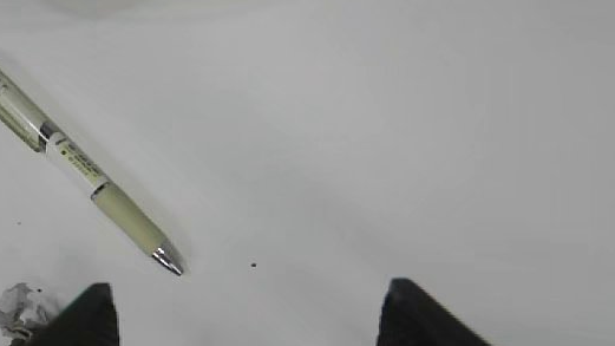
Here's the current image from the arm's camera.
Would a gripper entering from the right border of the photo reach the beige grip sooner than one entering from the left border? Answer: no
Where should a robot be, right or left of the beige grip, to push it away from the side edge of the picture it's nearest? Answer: left
